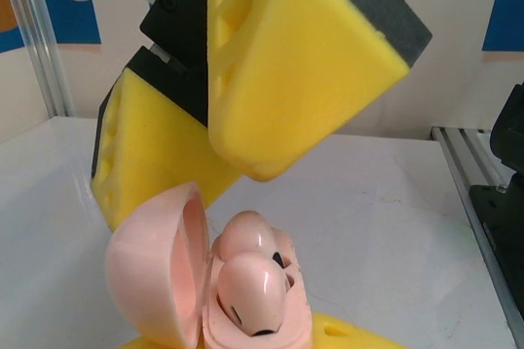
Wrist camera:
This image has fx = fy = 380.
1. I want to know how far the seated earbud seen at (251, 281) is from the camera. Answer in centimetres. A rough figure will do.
Roughly 7 cm from the viewpoint.
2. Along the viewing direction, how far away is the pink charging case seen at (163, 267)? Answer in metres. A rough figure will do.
It's 0.06 m away.
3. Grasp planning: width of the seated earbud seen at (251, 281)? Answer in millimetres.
About 12 mm across.
